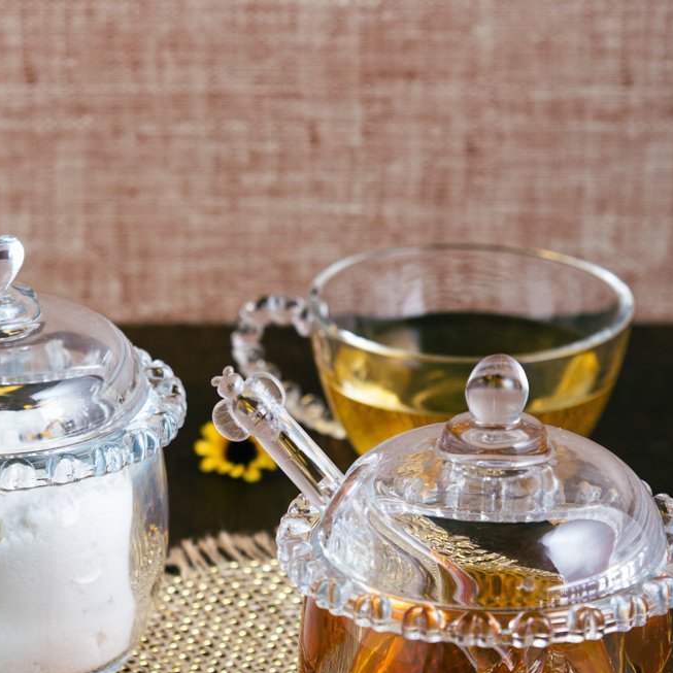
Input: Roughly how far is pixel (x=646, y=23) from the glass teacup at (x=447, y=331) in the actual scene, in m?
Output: about 0.27m
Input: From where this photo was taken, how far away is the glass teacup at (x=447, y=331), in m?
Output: about 0.76m
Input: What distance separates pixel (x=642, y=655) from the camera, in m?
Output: about 0.52m
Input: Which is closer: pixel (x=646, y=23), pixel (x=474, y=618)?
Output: pixel (x=474, y=618)
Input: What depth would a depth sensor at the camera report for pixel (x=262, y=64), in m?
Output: about 0.97m
